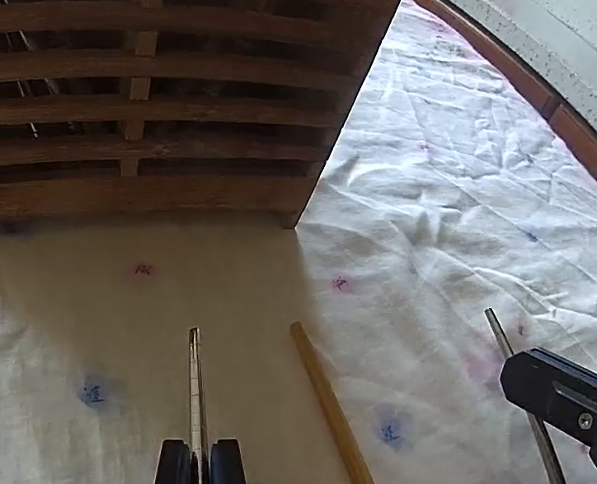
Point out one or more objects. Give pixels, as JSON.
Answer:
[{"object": "metal chopstick", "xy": [195, 379]}]

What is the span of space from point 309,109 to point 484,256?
12.9 centimetres

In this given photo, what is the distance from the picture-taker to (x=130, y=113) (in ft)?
0.469

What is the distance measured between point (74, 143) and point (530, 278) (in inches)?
8.75

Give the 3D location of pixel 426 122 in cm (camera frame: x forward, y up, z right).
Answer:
(32.3, 8.0, 8.6)

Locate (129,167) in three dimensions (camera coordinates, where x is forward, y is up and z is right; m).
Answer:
(0.160, 0.026, -0.054)

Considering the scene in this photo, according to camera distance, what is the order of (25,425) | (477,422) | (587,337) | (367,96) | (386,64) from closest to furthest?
(25,425), (477,422), (587,337), (367,96), (386,64)

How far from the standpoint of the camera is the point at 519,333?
0.216m

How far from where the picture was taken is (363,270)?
20.6 centimetres

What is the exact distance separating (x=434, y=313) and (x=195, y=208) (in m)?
0.105

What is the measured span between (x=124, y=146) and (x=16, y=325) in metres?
0.066

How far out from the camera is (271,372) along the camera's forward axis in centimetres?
15.9

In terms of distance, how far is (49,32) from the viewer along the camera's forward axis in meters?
0.116

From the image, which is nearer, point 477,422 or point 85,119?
point 85,119

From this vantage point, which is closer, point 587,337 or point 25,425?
point 25,425

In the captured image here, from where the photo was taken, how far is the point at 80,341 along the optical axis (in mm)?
142

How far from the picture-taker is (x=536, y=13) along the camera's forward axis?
641 millimetres

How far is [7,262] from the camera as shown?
0.152 meters
